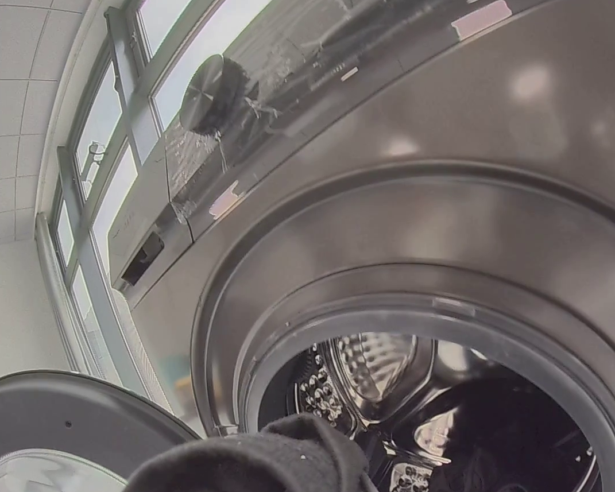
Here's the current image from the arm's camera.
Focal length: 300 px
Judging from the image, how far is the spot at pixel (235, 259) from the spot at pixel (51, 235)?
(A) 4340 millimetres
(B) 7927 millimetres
(A) 4340 millimetres
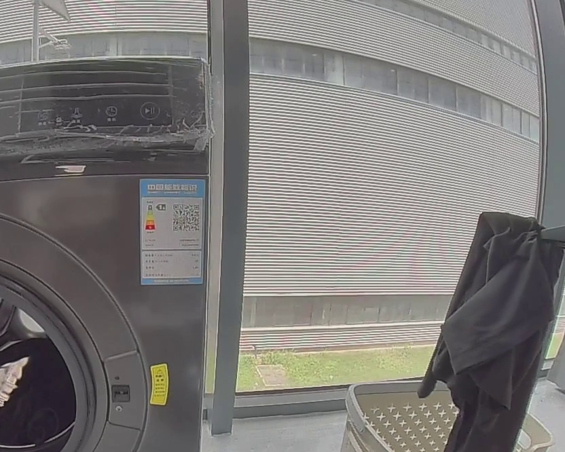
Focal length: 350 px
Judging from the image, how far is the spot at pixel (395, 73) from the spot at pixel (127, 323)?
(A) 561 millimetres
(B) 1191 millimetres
(B) 1191 millimetres
